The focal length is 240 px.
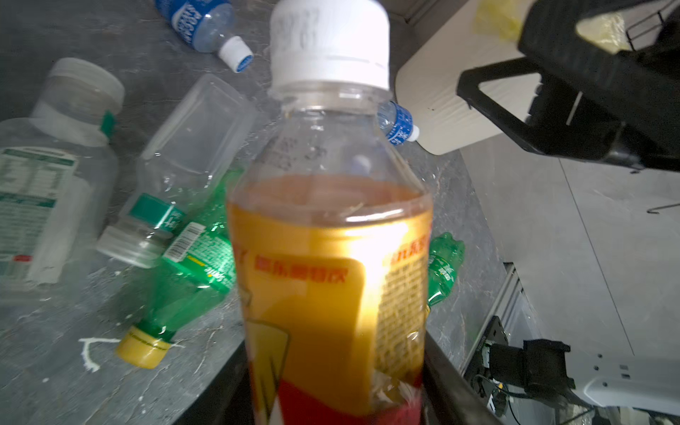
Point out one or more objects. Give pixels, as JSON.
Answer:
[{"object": "upright orange-tinted bottle", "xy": [331, 239]}]

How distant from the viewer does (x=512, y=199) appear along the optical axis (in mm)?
660

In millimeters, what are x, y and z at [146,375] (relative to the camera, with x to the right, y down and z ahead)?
(-158, 133, 193)

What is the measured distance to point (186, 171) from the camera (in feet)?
0.648

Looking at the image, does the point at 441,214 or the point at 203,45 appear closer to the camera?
the point at 203,45

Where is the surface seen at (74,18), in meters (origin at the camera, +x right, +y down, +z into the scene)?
(-0.244, -0.156, 0.218)

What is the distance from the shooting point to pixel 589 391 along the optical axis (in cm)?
34.4

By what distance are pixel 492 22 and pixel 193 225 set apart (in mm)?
470

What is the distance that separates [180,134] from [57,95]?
0.080 metres

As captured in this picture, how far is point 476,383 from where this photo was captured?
448 mm

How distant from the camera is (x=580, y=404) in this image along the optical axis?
1.211 feet

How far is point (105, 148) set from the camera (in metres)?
0.188

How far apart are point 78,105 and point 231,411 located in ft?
0.772

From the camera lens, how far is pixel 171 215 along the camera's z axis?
0.195 m

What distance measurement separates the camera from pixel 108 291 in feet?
0.626

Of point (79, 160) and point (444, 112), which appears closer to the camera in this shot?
point (79, 160)

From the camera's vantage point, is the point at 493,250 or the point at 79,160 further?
the point at 493,250

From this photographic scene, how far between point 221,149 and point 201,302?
0.398ft
